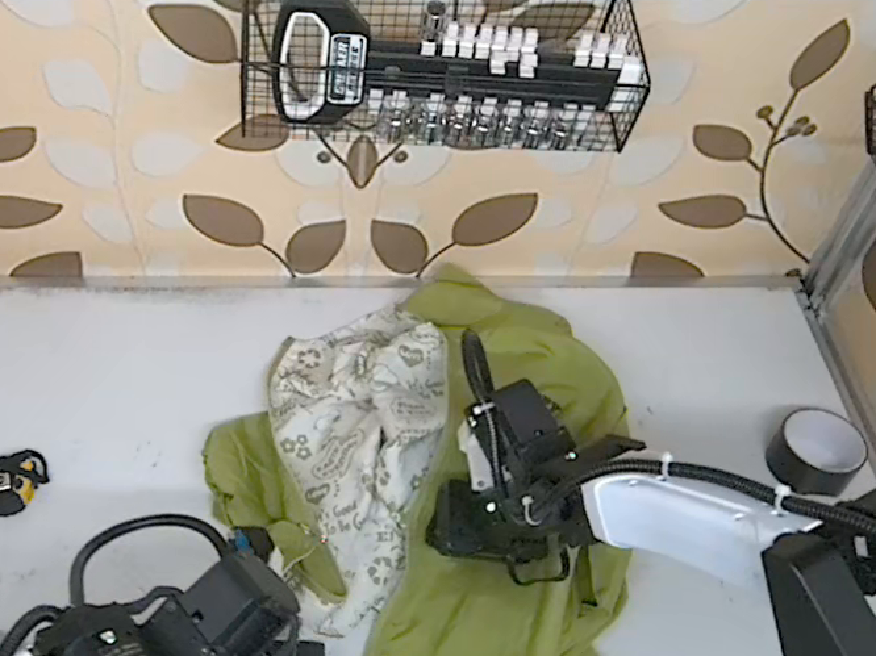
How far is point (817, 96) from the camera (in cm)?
105.1
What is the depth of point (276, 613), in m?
0.61
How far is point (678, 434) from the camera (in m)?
1.07
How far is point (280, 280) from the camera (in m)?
1.26
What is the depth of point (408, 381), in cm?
102.3
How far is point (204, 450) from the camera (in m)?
1.04
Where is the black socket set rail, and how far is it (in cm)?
(445, 82), 86.0 cm
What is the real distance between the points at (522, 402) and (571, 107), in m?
0.29
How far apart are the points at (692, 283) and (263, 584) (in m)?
0.90
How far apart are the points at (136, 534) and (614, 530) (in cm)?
35.8
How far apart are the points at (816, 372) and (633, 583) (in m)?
0.40
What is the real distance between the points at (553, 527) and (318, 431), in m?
0.39
